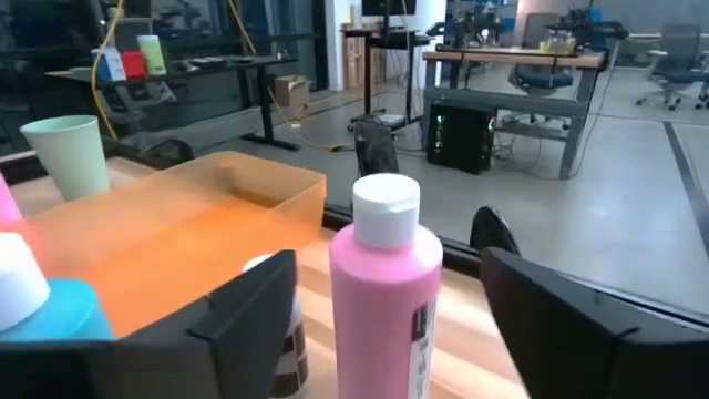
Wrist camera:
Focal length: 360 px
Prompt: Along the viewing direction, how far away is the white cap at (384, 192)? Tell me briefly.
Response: 14.1 centimeters, roughly.

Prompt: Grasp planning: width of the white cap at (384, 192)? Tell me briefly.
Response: Around 2.5 centimeters across.

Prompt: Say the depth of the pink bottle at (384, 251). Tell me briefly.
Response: Maybe 14.1 centimeters.

